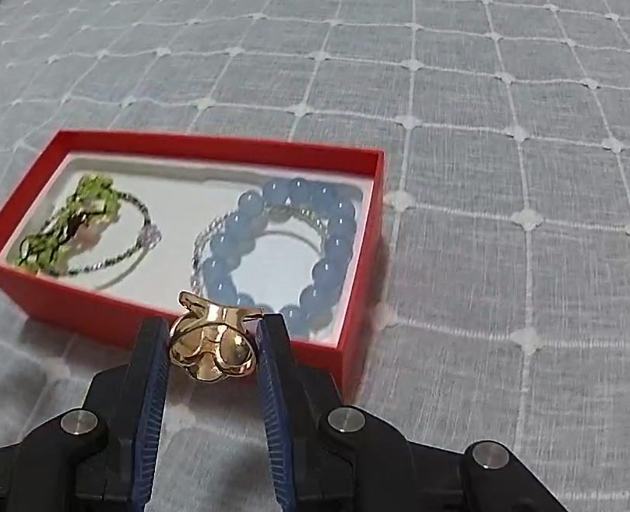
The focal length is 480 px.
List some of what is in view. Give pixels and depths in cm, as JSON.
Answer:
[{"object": "bed", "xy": [462, 33], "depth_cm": 36.7}]

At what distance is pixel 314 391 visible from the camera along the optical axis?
0.309 feet

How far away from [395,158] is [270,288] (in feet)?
0.438

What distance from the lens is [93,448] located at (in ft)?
0.228

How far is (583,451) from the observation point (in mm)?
165

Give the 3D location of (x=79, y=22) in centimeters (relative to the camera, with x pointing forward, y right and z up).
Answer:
(47.9, -27.8, 28.3)

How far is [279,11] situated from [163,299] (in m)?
0.334

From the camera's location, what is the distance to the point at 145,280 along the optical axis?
0.652 ft

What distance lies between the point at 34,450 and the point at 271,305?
0.121 metres

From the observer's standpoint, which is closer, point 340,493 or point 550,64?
point 340,493

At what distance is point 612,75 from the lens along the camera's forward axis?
30.7cm

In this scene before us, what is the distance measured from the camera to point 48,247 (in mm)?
198

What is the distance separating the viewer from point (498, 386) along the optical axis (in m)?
0.190

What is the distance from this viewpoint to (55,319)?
8.46 inches

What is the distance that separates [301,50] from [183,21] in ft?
0.511

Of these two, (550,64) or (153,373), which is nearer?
(153,373)

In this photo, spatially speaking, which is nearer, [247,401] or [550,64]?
[247,401]

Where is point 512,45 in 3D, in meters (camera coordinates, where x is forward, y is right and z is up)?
(0.348, 0.173, 0.166)
